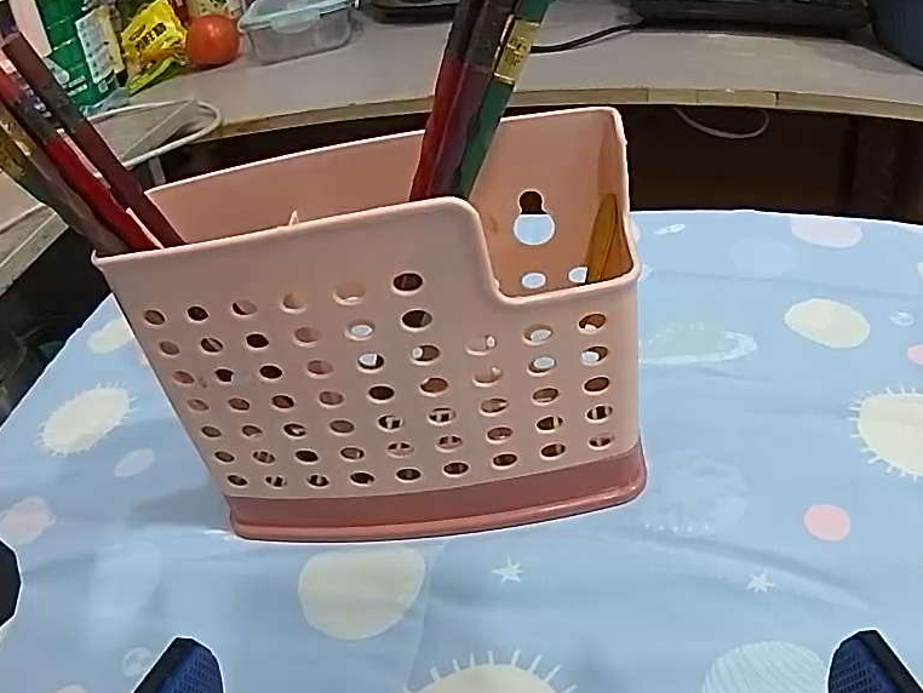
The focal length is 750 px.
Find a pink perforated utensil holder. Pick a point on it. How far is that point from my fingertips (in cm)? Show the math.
Where the fingertips would meet: pixel (532, 644), depth ≈ 12.9 cm
Pink perforated utensil holder: pixel (370, 364), depth ≈ 25.5 cm
Forward = object depth - fingertip depth = 25.5 - 12.9 = 12.6 cm
Right of the fingertips ≈ -5.5 cm
Down from the fingertips ≈ -6.2 cm
Distance = √(forward² + right² + down²) = √(12.6² + (-5.5)² + (-6.2)²) = 15.1 cm
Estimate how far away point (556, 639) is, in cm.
26.4
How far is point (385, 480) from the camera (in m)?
0.292
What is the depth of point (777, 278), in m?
0.419
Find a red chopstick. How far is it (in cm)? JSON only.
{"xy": [19, 101], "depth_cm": 18.3}
